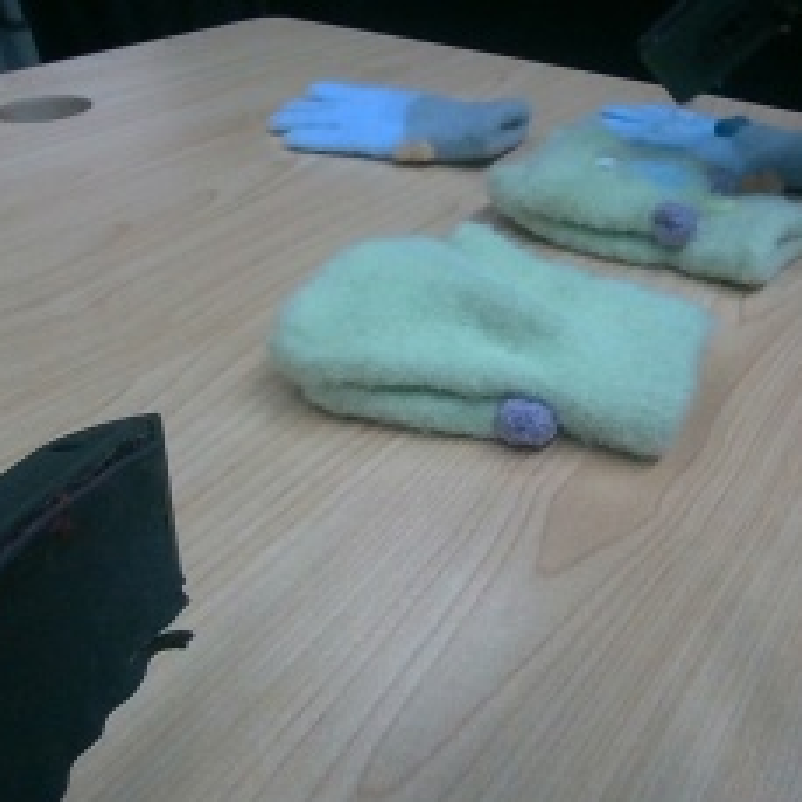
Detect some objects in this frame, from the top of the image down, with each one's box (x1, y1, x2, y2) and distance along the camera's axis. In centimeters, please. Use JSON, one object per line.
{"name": "blue and gray glove", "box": [270, 81, 529, 165], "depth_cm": 38.0}
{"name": "light green fuzzy sock", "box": [270, 224, 711, 459], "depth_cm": 19.8}

